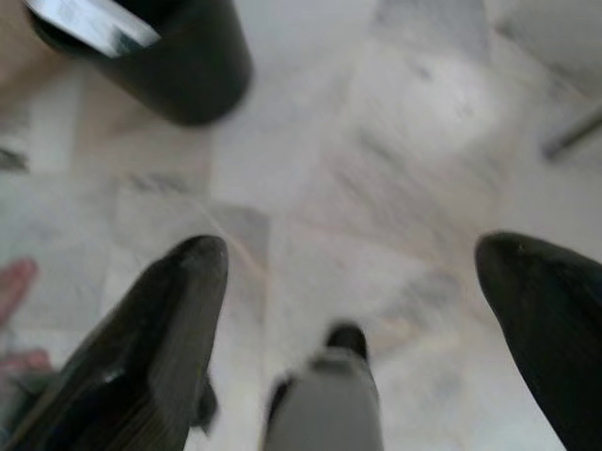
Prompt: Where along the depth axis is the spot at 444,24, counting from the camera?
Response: About 685mm.

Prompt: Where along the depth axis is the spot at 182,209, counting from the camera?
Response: About 748mm.

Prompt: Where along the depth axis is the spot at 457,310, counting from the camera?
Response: About 610mm.

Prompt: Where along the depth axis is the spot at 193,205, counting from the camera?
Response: About 743mm.

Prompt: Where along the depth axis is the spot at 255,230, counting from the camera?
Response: About 695mm.

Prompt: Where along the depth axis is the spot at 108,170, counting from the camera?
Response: About 817mm.

